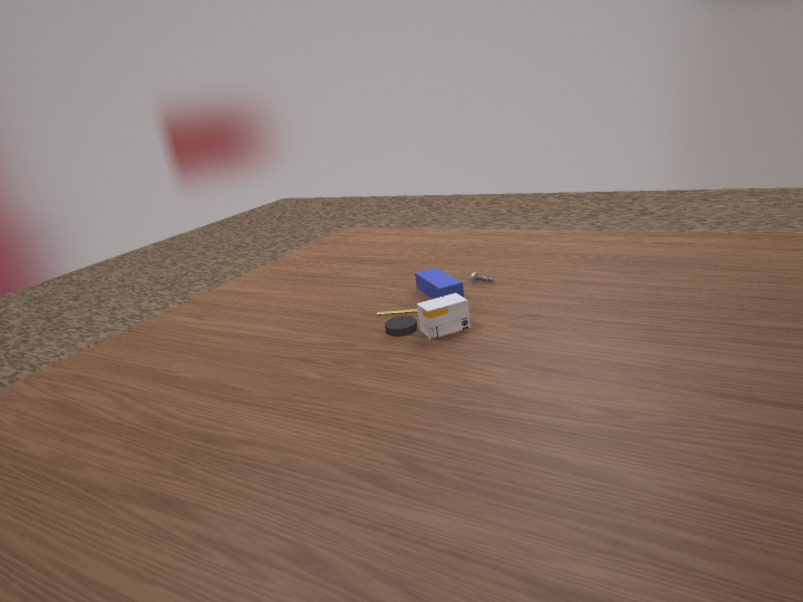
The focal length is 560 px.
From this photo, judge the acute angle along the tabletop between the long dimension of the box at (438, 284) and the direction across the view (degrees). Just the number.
68

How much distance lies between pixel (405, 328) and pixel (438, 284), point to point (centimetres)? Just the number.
12.4

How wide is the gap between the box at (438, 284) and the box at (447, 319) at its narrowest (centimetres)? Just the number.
6.6

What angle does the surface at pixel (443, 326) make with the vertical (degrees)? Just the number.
0

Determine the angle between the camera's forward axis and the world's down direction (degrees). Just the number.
69

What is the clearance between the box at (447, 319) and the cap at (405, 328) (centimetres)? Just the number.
0.6

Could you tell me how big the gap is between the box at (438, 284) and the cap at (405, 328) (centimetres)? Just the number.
7.3

